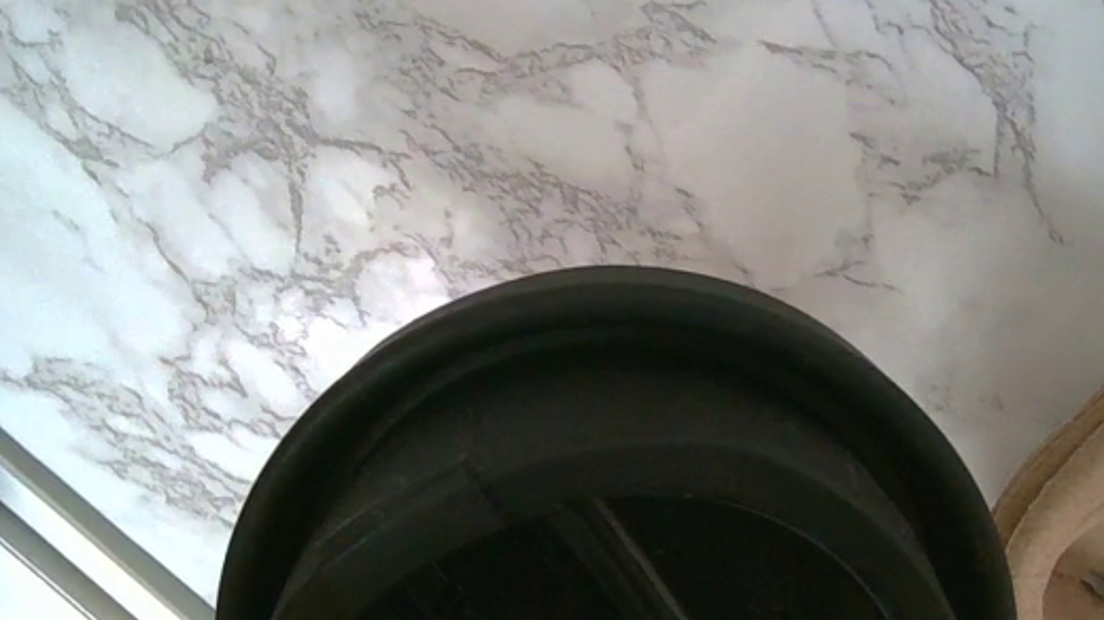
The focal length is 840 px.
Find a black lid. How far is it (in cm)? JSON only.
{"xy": [614, 606], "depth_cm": 7.5}
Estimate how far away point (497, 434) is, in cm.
7.2
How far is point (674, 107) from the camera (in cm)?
18.9
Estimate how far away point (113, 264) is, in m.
0.207
